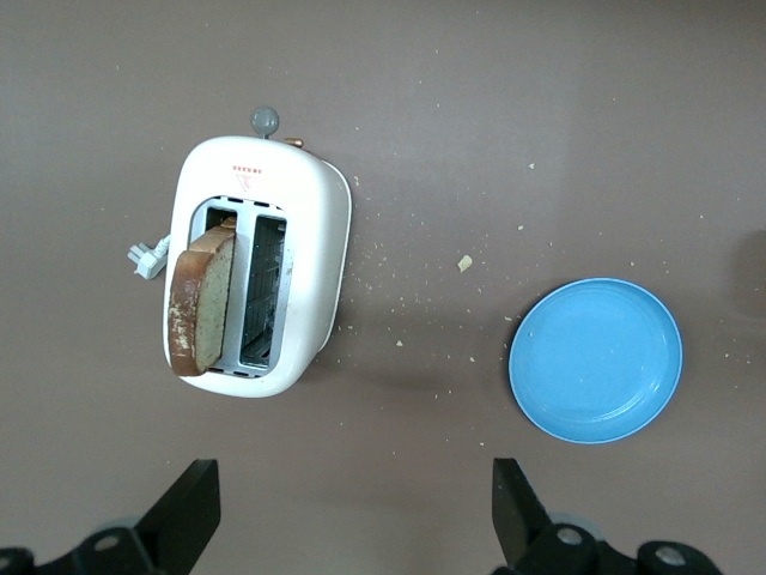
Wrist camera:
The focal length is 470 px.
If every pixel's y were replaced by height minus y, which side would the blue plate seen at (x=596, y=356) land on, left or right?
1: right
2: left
1
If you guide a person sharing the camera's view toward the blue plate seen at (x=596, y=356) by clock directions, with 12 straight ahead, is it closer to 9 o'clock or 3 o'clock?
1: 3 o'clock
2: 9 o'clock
1
